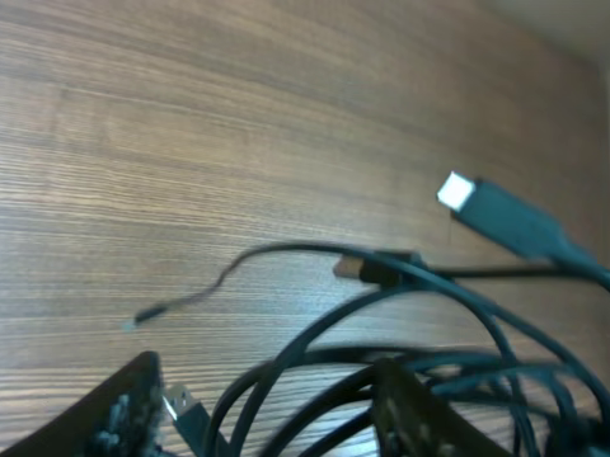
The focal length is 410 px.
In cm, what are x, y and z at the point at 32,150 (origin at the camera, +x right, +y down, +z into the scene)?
(-21.3, -6.1, 30.5)

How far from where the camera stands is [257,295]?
1.326 ft

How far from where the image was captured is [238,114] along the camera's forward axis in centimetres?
40.8

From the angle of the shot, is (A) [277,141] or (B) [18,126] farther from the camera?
(A) [277,141]

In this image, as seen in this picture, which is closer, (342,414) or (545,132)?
(342,414)

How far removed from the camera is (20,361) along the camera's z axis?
290 mm

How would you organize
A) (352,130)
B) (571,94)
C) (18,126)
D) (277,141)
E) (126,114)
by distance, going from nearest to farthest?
(18,126), (126,114), (277,141), (352,130), (571,94)

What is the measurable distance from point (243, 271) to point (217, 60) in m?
0.209

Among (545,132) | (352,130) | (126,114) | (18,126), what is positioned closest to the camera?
(18,126)

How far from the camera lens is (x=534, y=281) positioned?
674 mm

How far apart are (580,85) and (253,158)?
720mm

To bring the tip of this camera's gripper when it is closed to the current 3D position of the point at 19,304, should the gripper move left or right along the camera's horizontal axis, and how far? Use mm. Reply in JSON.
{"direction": "left", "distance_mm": 207}

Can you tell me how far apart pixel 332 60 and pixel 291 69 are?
61mm

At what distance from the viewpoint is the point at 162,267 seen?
0.354 metres

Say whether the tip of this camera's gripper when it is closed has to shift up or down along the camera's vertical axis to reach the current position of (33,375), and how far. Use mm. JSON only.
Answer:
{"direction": "down", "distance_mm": 77}

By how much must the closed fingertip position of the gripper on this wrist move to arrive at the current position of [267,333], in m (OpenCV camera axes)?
(-0.029, 0.070, 0.313)

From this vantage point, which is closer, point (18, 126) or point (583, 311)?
point (18, 126)

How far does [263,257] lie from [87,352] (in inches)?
7.01

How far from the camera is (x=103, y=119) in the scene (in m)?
0.336

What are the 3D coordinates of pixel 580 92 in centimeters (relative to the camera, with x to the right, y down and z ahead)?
(51.3, -25.6, 80.8)

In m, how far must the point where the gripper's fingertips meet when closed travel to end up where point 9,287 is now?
0.289

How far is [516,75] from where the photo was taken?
2.275 feet

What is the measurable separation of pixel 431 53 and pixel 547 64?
304 millimetres

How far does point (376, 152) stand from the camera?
1.666 ft

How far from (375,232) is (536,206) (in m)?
0.355

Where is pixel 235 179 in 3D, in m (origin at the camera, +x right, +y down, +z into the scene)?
(-0.068, -0.048, 0.400)

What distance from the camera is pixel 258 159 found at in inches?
16.41
